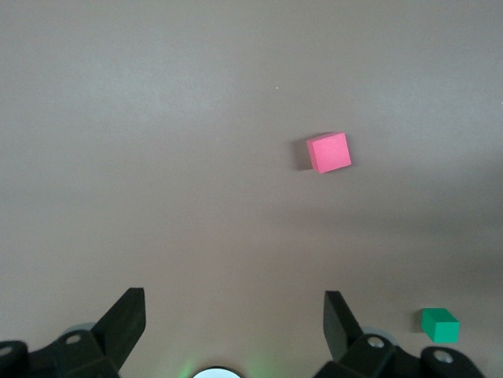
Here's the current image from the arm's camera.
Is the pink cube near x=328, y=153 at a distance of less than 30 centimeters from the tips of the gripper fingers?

no

